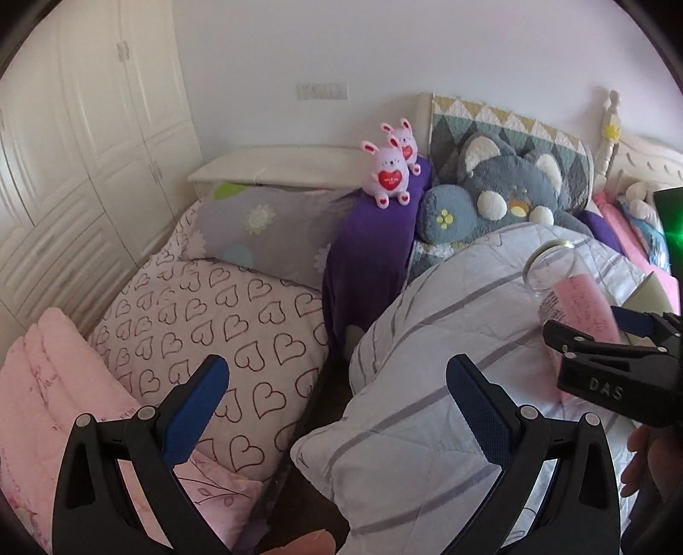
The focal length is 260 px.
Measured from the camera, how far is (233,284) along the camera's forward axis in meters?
0.833

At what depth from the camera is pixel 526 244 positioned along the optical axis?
261 millimetres

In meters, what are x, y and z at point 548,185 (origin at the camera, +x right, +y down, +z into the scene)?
(0.672, -0.305, 0.592)

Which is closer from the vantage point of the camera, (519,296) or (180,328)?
(519,296)

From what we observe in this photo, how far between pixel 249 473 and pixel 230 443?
8.5 centimetres

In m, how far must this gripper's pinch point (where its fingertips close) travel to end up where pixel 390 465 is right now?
0.090

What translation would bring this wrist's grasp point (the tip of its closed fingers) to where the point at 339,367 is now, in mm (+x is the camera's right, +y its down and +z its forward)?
(8, 228, 645)

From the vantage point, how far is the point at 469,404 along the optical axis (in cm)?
8.5

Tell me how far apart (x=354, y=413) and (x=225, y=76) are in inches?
63.79

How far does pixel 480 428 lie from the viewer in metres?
0.074

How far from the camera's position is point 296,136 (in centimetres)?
120.3

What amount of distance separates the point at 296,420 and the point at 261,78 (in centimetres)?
145.4

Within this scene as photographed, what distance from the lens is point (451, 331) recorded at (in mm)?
195

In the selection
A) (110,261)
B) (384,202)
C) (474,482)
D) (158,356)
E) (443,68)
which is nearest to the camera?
(474,482)

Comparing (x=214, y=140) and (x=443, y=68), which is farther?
(x=214, y=140)

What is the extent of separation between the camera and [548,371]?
15.4 cm

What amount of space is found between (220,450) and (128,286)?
0.822m

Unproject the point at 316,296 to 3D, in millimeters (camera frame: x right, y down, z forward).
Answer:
(-57, 46, 770)

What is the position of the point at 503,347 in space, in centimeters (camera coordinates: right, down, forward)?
(13.4, 5.3, 17.7)

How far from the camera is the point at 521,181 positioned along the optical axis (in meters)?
0.612

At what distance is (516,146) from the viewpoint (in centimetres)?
65.3

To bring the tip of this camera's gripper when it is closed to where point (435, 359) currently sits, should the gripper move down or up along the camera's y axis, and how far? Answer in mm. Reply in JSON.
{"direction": "down", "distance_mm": 23}

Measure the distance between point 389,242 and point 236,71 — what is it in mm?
1311

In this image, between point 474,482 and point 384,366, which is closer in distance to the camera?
point 474,482

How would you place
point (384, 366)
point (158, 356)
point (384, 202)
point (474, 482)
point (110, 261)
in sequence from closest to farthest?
1. point (474, 482)
2. point (384, 366)
3. point (384, 202)
4. point (158, 356)
5. point (110, 261)

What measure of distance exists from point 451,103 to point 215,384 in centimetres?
103.5

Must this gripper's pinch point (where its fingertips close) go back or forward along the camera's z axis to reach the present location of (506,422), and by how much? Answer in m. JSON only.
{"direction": "back", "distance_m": 0.069}
